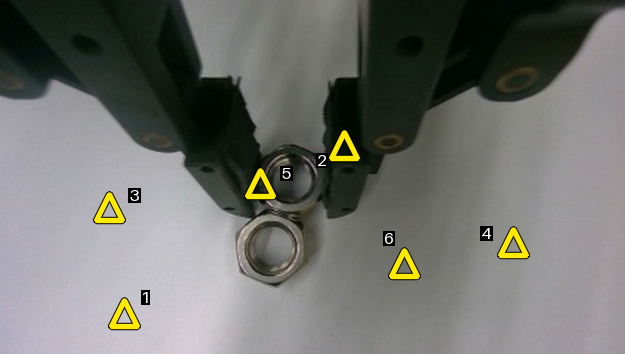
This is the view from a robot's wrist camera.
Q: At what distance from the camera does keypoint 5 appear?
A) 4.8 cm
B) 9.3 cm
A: B
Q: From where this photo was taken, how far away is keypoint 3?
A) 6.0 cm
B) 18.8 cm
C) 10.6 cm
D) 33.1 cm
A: C
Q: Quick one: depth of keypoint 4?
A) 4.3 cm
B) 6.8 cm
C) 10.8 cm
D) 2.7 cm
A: C
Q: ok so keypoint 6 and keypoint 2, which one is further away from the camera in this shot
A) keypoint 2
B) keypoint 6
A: B
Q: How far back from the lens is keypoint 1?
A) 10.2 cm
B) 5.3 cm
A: A
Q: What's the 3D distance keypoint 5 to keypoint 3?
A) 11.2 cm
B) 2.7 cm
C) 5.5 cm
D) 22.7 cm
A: C
